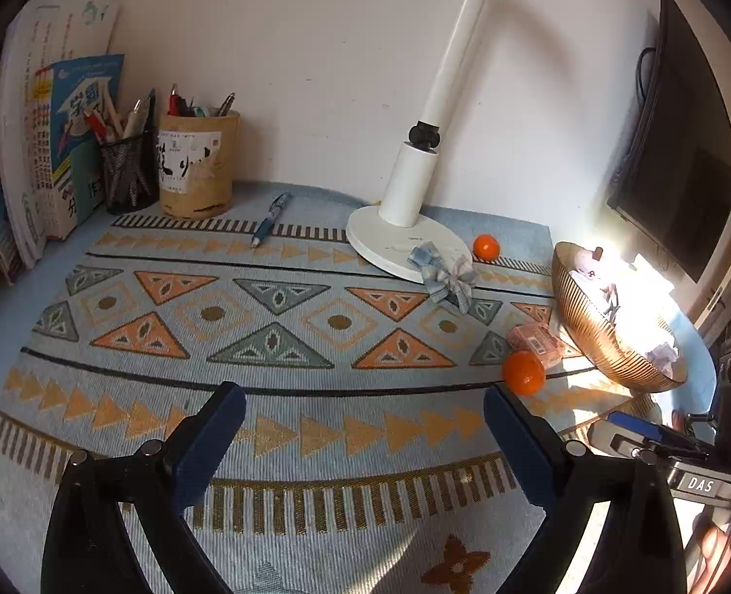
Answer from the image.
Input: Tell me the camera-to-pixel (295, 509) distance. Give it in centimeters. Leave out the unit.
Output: 12.3
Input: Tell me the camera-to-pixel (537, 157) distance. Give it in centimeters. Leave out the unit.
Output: 40.5
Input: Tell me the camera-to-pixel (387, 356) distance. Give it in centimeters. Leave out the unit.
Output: 22.3
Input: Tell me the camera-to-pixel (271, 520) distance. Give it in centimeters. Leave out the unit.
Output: 11.5
